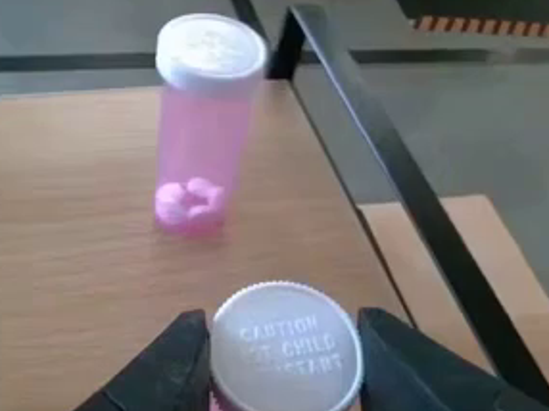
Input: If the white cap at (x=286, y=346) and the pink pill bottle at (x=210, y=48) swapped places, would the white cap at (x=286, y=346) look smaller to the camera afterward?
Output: Yes
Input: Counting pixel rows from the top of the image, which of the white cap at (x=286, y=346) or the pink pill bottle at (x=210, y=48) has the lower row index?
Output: The pink pill bottle
